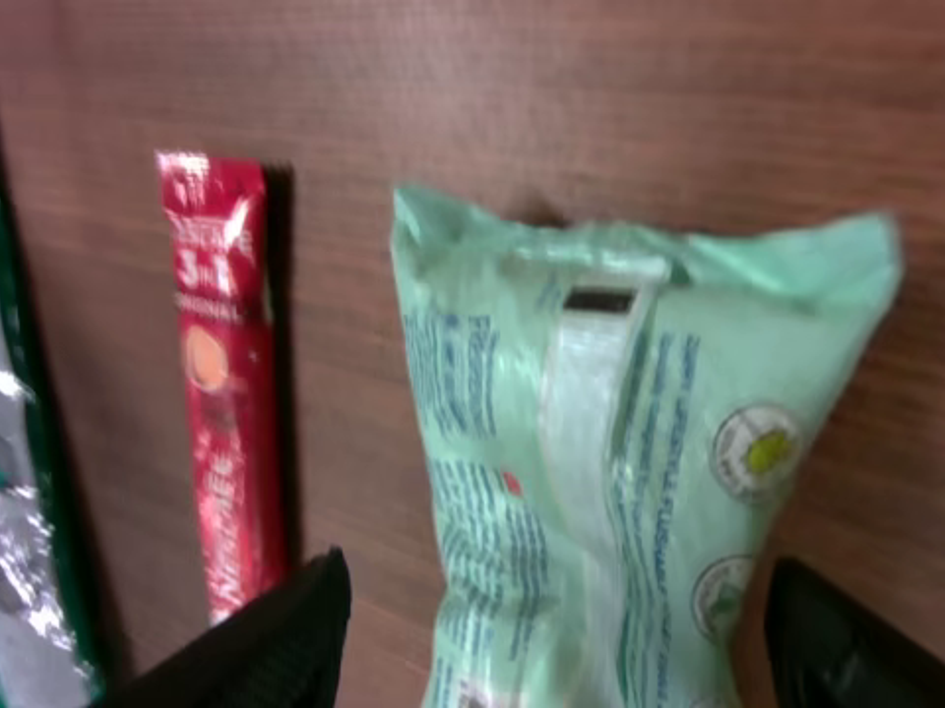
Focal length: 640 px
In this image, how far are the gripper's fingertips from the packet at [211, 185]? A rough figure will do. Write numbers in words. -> Twelve centimetres.
